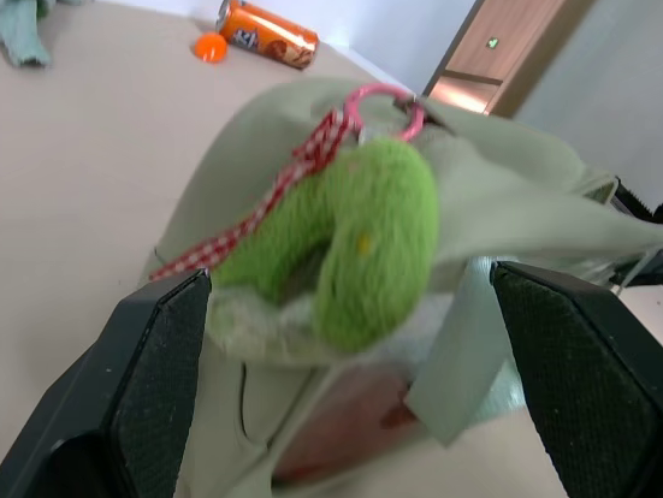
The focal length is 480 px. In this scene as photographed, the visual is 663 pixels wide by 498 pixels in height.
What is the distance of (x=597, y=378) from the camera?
6.9 centimetres

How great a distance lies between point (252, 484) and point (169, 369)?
0.091m

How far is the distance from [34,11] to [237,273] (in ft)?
1.405

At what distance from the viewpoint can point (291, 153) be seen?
13.3cm

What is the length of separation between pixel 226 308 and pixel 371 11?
1.016 metres

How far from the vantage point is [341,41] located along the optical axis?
0.982m

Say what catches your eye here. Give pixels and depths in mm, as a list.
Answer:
- green plush keychain [365, 238]: 92 mm

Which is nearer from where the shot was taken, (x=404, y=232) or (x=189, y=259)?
(x=404, y=232)

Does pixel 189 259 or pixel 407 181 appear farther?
pixel 189 259

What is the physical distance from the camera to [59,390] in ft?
0.199

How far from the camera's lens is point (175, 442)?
7.4 centimetres

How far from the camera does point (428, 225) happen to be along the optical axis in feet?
0.314

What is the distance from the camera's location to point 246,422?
133 millimetres

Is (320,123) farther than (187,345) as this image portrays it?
Yes

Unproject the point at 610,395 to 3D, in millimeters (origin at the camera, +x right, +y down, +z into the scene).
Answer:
(39, 20, 66)

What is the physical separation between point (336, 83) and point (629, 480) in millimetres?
132

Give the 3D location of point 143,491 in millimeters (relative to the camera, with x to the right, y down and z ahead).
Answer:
(-25, 33, 62)

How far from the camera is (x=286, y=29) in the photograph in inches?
26.74
